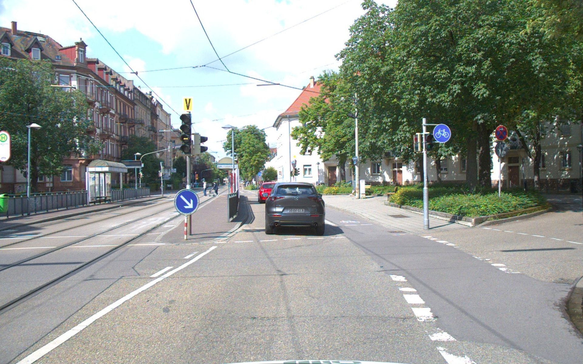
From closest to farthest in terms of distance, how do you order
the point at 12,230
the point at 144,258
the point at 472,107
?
the point at 144,258 < the point at 12,230 < the point at 472,107

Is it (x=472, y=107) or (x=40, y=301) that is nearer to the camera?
(x=40, y=301)

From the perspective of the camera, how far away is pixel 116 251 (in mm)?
10975

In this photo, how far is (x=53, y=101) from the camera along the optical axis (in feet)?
141

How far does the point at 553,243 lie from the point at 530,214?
909cm

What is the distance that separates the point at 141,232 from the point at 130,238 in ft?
4.94

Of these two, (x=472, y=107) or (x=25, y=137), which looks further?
(x=25, y=137)

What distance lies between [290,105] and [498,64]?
5064cm

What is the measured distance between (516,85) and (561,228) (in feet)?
31.9

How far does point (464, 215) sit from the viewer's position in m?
17.5

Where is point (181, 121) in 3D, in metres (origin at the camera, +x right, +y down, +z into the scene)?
(-3.17, -1.53, 13.57)

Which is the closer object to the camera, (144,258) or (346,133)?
(144,258)

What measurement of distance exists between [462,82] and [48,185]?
5100 centimetres

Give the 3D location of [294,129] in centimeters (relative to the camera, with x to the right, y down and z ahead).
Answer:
(-27, -610, 6296)

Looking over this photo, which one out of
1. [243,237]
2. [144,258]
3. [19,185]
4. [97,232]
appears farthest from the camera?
[19,185]

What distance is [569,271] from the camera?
26.6ft

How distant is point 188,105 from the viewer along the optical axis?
13.9 m

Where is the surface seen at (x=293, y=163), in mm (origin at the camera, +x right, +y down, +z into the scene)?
(-376, -2043, 64969)

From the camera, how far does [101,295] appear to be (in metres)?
6.73

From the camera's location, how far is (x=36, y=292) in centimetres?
699

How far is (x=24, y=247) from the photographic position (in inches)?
488

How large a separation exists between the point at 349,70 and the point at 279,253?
13.5 m

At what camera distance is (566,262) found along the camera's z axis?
8.95 metres
